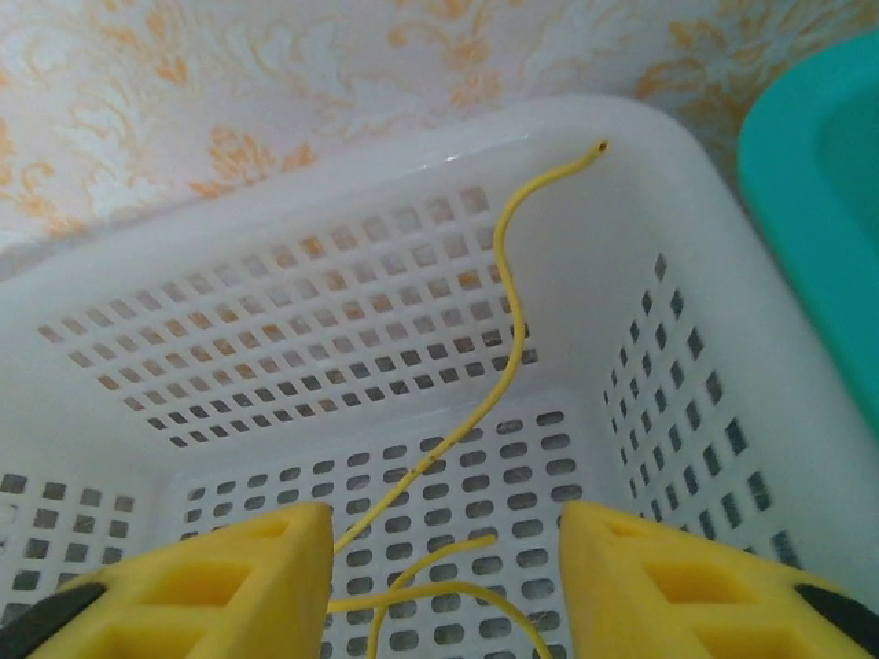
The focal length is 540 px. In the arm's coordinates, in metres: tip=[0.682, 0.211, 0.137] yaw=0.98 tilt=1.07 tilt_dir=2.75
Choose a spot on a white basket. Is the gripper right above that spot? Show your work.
White basket: at (264, 349)
Going straight down, the gripper lands at: (550, 595)
Error right in the picture: about -0.088 m
Error up in the picture: about 0.079 m
Picture right, in the arm's axes = (cos(yaw), sin(yaw)) = (cos(0.98), sin(0.98)) = (0.557, 0.830)
Picture up, in the arm's axes = (-sin(yaw), cos(yaw)) = (-0.830, 0.557)
Move = error right * picture right + error up * picture up = -0.088 * (0.557, 0.830) + 0.079 * (-0.830, 0.557) = (-0.115, -0.029) m
New position = tip + move = (0.682, 0.211) + (-0.115, -0.029) = (0.567, 0.182) m
Distance to move = sqrt((-0.115)^2 + (-0.029)^2) = 0.119 m
Lined up (within 0.02 m)? 0.119 >= 0.02, so no
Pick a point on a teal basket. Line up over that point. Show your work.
Teal basket: at (811, 133)
Going straight down, the gripper lands at: (550, 595)
Error right in the picture: about 0.077 m
Error up in the picture: about 0.066 m
Picture right, in the arm's axes = (cos(yaw), sin(yaw)) = (cos(0.98), sin(0.98)) = (0.557, 0.830)
Picture up, in the arm's axes = (-sin(yaw), cos(yaw)) = (-0.830, 0.557)
Move = error right * picture right + error up * picture up = 0.077 * (0.557, 0.830) + 0.066 * (-0.830, 0.557) = (-0.012, 0.101) m
New position = tip + move = (0.682, 0.211) + (-0.012, 0.101) = (0.670, 0.312) m
Distance to move = sqrt((-0.012)^2 + 0.101^2) = 0.102 m
Lined up already (within 0.02 m)? 0.102 >= 0.02, so no
